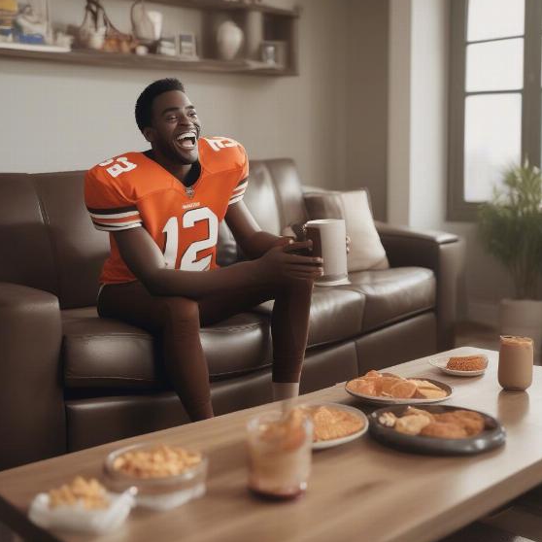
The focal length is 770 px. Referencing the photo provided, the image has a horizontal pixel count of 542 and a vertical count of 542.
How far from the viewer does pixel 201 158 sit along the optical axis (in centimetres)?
241

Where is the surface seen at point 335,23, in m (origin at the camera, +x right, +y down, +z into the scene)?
(0.38, -1.47, 4.58)

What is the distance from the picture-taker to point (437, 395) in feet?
5.39

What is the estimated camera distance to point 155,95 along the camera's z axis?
91.4 inches

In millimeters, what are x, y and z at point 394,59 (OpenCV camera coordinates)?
(681, -1162, 4238)

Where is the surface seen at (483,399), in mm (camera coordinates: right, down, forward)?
(473, 287, 1720)

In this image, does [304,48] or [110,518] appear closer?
[110,518]

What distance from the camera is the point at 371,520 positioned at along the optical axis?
112 cm

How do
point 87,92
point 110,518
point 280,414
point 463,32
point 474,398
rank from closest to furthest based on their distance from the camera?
point 110,518, point 280,414, point 474,398, point 87,92, point 463,32

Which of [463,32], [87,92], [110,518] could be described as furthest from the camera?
[463,32]

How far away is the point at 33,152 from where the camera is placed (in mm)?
3315

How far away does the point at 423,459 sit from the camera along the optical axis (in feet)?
4.44

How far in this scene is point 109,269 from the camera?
2387 millimetres

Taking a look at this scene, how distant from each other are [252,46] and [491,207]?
1.47 meters

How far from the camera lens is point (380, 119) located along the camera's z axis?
4.58 m

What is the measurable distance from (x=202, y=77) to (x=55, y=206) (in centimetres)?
154

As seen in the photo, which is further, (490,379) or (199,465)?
(490,379)

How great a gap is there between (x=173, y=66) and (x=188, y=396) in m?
2.08

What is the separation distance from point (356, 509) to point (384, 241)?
2.41 metres

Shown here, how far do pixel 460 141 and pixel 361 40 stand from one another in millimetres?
866

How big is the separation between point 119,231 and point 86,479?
3.40 feet

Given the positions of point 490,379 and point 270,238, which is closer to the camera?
point 490,379

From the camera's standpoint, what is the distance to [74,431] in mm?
2052
